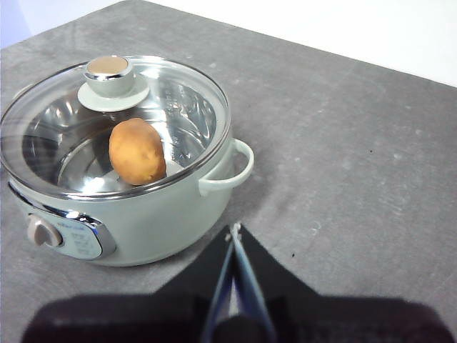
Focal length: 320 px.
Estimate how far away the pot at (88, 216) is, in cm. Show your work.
Actual span ≈ 22.0 cm
Edge pixels: (18, 200), (230, 118)
Apparent span = √((230 - 18)² + (200 - 118)²) = 227 px
Distance from the camera = focal length · actual span / apparent span = 320 · 22.0 / 227 = 31.0 cm
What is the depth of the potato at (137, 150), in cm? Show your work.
Actual span ≈ 6.0 cm
Edge pixels: (109, 157), (161, 146)
Apparent span = √((161 - 109)² + (157 - 146)²) = 53 px
Distance from the camera = focal length · actual span / apparent span = 320 · 6.0 / 53 = 36.2 cm
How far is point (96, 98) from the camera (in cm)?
32.2
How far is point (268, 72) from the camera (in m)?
0.683
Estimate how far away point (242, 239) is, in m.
0.114
